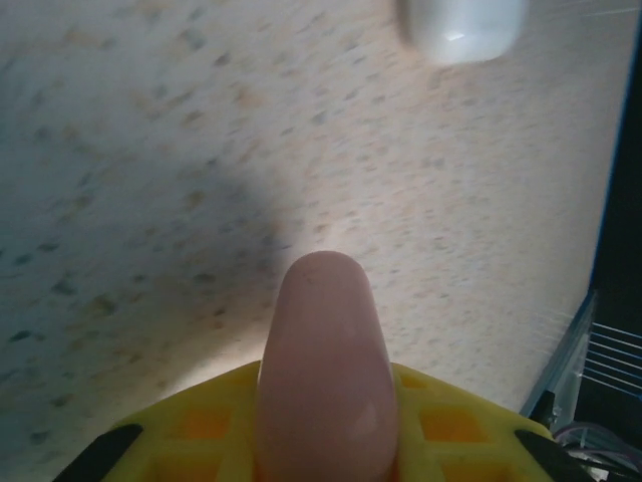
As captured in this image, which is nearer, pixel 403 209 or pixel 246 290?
pixel 246 290

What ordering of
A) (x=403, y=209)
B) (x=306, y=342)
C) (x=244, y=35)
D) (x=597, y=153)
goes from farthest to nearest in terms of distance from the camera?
(x=597, y=153)
(x=403, y=209)
(x=244, y=35)
(x=306, y=342)

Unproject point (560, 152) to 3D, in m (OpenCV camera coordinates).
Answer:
(0.176, -0.065, 0.285)

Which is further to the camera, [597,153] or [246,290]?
[597,153]

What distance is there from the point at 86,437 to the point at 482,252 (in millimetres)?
197

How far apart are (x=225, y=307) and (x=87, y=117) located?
0.053 metres

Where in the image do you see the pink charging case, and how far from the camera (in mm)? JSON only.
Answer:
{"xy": [324, 372], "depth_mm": 58}

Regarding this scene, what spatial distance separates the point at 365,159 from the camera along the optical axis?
0.127 m

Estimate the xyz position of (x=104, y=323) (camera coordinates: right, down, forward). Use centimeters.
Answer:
(-4.4, 1.7, 7.9)

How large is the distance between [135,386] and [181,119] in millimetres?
59

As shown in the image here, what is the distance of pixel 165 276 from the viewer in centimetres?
8.6

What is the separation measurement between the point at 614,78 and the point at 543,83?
0.204 metres

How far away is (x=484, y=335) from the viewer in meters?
0.250

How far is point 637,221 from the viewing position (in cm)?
50.7

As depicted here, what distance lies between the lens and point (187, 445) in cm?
5.6

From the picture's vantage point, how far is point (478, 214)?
20.2 cm

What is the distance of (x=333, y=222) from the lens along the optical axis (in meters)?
0.122

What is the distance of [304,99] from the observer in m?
0.103
